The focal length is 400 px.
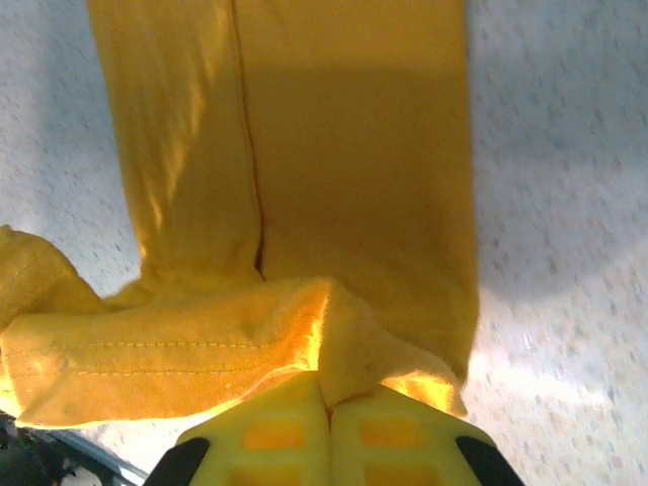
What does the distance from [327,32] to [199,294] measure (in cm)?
15.8

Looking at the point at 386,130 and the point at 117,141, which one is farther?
the point at 117,141

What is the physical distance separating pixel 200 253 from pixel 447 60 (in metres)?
0.169

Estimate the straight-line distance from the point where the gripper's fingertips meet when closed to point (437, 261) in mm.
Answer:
105

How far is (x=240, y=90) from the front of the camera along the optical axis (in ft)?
0.678

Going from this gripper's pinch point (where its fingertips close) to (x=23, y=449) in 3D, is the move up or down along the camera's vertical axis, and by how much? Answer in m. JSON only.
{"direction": "down", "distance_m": 0.156}

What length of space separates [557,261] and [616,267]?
0.79 inches

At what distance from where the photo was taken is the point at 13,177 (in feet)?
1.057

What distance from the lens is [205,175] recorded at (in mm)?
229

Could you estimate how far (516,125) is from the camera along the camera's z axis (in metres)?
0.158

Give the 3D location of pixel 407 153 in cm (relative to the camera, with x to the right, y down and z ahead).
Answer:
(3.7, -4.2, 17.7)

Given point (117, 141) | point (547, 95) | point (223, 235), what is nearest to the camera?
point (547, 95)

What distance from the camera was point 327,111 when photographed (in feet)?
0.621

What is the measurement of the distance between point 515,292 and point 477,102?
82mm

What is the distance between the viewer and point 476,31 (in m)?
0.157

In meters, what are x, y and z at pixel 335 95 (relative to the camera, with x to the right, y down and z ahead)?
(0.005, -0.071, 0.186)

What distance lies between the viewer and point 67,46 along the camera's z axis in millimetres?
262

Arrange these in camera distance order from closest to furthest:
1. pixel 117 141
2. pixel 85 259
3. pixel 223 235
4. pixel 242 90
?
pixel 242 90, pixel 223 235, pixel 117 141, pixel 85 259

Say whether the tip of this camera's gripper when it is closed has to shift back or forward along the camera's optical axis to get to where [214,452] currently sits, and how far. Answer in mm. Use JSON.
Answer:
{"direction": "back", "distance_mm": 34}

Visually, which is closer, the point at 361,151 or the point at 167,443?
the point at 361,151

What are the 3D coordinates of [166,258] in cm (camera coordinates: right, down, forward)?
(-10.3, 0.8, 25.6)

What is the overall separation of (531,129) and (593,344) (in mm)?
92

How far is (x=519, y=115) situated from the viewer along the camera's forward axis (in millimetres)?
157

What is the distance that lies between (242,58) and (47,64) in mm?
171

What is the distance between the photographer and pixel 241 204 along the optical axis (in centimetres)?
22.2

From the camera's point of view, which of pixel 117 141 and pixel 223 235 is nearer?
pixel 223 235

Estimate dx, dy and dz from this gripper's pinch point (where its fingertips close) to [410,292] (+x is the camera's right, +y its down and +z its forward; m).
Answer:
(0.039, -0.013, 0.096)
